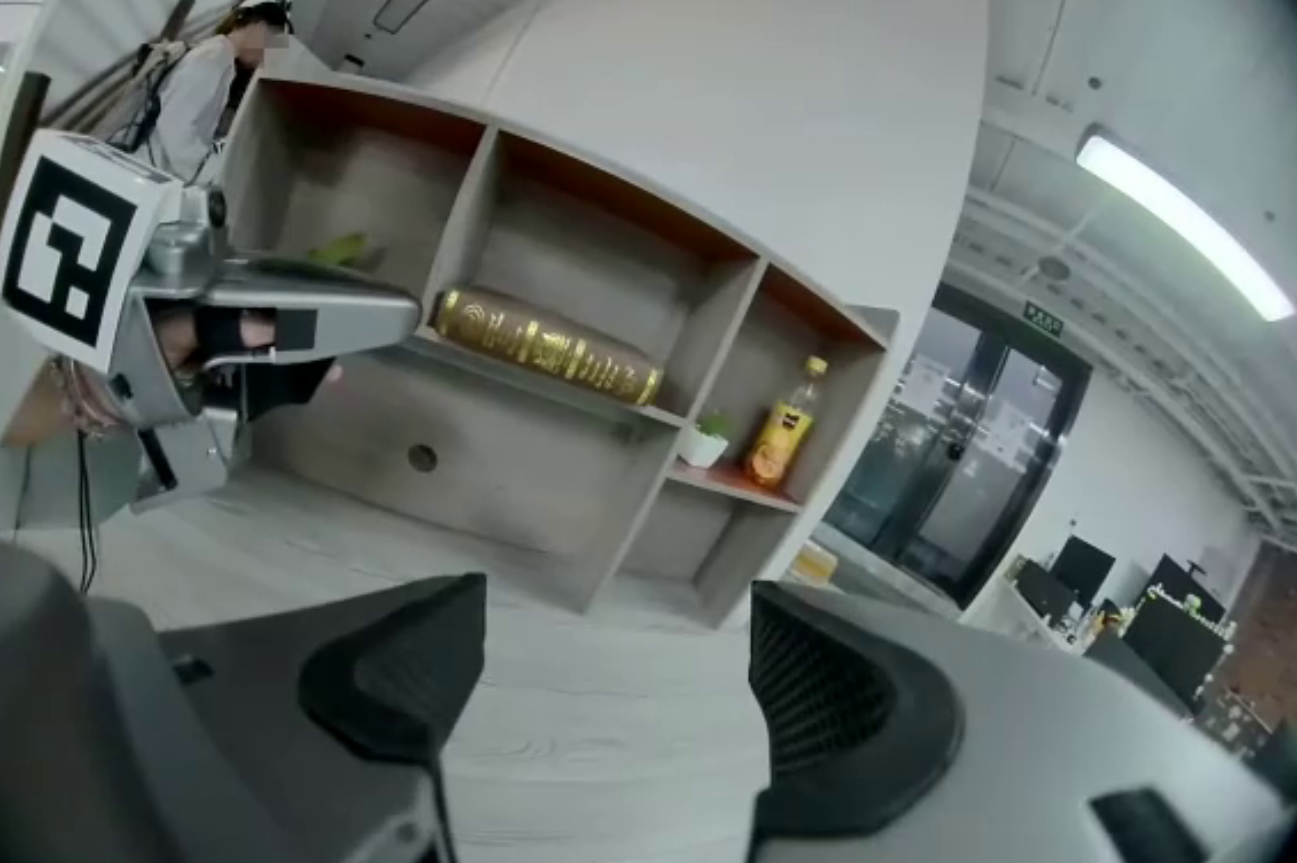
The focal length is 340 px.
**Question:** The book — how wide is it in reality?
A: 2.1 inches B: 4.7 inches C: 1.0 inches
**Answer:** A: 2.1 inches

**Question:** Give an estimate of the overall length of the book.
A: 5.8 inches B: 8.9 inches
**Answer:** B: 8.9 inches

